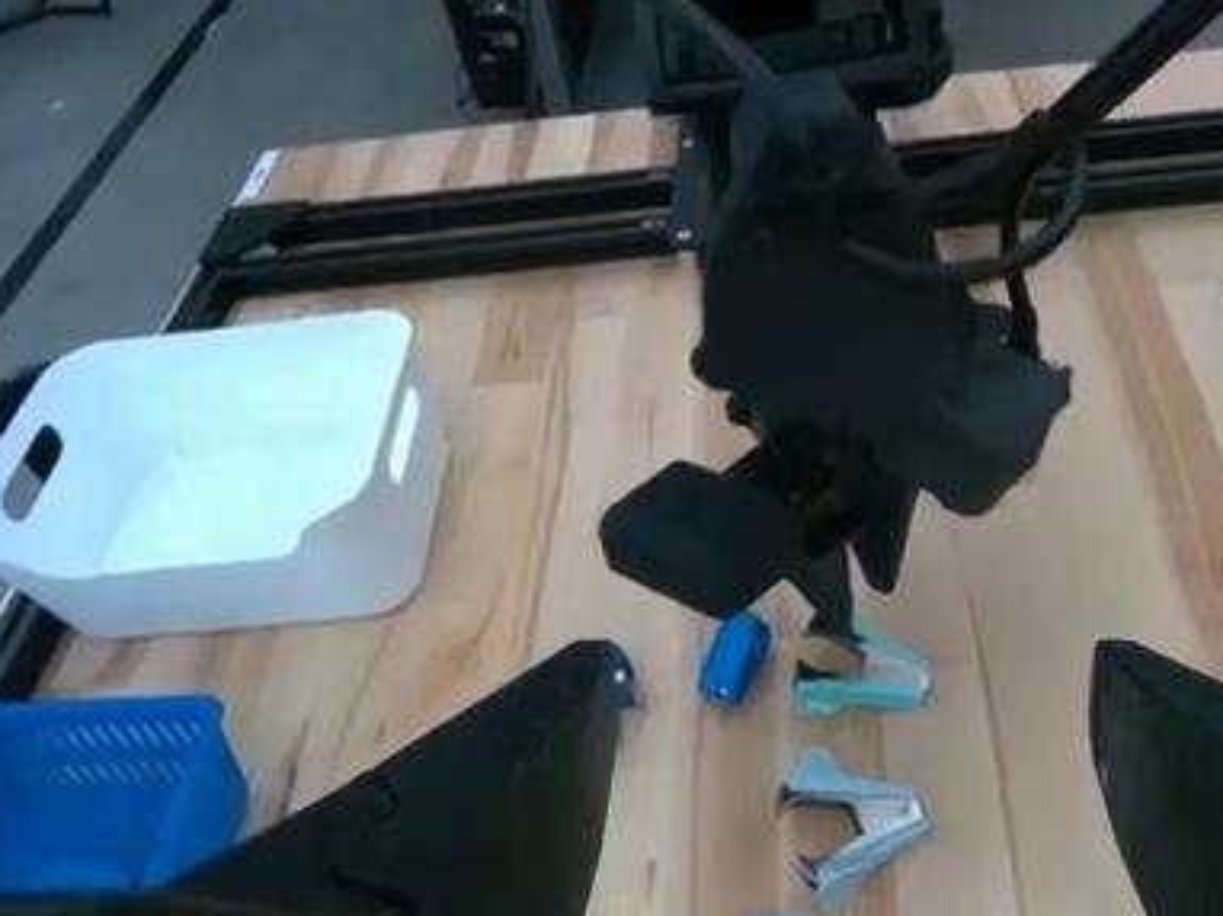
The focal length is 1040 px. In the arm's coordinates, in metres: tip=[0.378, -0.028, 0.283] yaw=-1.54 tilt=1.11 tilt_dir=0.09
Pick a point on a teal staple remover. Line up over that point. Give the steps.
Teal staple remover: pixel (882, 802)
Where the gripper would land: below the image
Offset right in the image ≈ 0.000 m
Offset up in the image ≈ 0.129 m
Image right, in the arm's axes = (cos(yaw), sin(yaw)) = (cos(-1.54), sin(-1.54)) = (0.031, -1.000)
Image up, in the arm's axes = (-sin(yaw), cos(yaw)) = (1.000, 0.031)
Move = offset right × image right + offset up × image up = 0.000 × (0.031, -1.000) + 0.129 × (1.000, 0.031) = (0.129, 0.004) m
Goal = tip + move = (0.378, -0.028) + (0.129, 0.004) = (0.507, -0.024) m
Length of the move = √(0.129² + 0.004²) = 0.129 m
Lined up already (within 0.02 m)? 0.129 ≥ 0.02, so no
